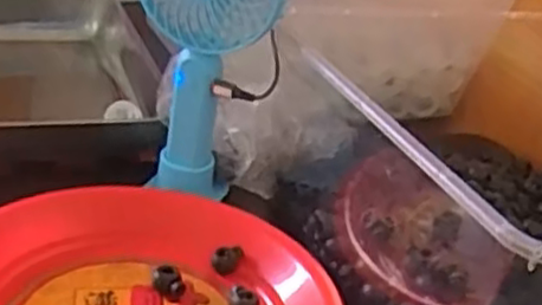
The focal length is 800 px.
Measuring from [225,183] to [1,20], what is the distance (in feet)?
0.986

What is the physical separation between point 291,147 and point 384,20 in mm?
160

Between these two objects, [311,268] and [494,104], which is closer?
[311,268]

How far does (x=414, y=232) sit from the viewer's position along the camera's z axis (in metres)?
0.546

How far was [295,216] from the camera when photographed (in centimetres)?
57.1

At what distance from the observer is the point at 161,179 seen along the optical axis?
579mm

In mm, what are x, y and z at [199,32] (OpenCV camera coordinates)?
(-49, -82, 546)

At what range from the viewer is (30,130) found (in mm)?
567

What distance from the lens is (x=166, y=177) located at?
57.7 cm

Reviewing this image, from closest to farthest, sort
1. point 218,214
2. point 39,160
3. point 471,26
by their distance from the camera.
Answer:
point 218,214
point 39,160
point 471,26

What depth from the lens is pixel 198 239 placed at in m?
0.527

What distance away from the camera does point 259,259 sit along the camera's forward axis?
1.709 ft

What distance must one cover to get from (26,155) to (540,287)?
366 mm

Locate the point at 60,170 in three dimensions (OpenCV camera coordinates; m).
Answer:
(-0.158, 0.014, 0.607)

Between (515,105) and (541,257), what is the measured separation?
1.396 feet

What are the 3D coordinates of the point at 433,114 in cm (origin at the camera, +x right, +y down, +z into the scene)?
(15.9, -3.7, 78.0)

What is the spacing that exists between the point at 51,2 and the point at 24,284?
367mm

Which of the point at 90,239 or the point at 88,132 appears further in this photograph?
the point at 88,132

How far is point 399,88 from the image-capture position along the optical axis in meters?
0.730

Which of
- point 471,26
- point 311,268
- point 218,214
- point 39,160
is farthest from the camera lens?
point 471,26

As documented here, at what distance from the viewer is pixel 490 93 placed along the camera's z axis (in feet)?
2.482

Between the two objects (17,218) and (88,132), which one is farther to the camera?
(88,132)

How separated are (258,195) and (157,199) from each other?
8.7 cm
